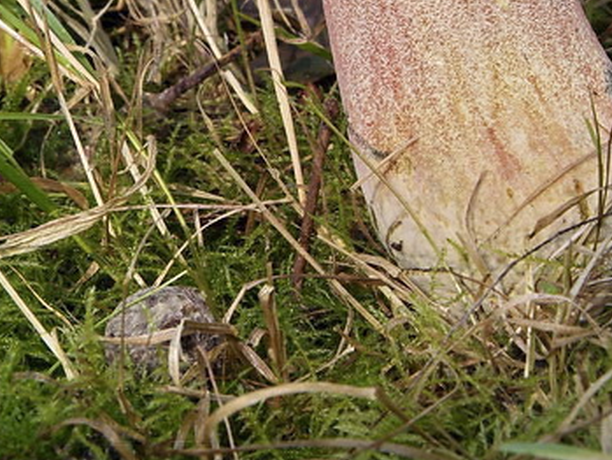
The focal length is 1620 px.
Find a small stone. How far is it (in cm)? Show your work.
Location: (160, 327)
Edge pixels: (106, 343), (211, 313)
Size in pixels = √((211 − 106)² + (343 − 313)²) = 109 px
True size ≈ 2.0 cm
Depth = focal length × true size ÷ size in pixels = 1620 × 2.0 ÷ 109 = 29.7 cm
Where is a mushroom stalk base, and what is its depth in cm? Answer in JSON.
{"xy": [458, 13], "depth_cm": 30.4}
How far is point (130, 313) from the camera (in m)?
0.29
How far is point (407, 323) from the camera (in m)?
0.30
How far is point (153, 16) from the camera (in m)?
0.38
